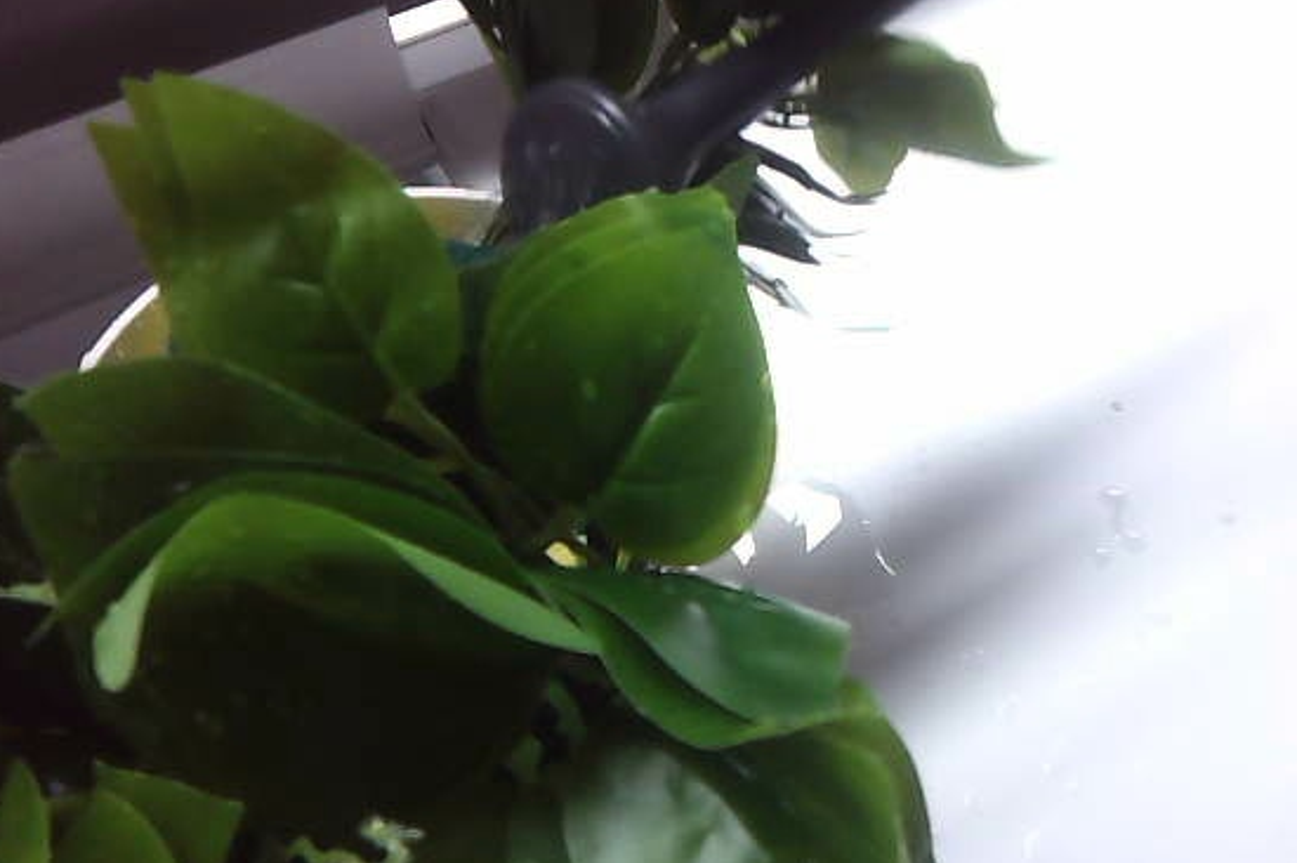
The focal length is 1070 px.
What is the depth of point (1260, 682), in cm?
37.4
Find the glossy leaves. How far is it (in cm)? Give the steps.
Pixel: (633, 373)
Opposite edges: (583, 212), (664, 562)
Size in pixels = √((664 - 583)² + (562 - 212)²) = 359 px
Actual size ≈ 5.1 cm
Distance = focal length × actual size / size in pixels = 1070 × 5.1 / 359 = 15.2 cm
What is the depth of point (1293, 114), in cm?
51.4
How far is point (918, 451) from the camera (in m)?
0.42
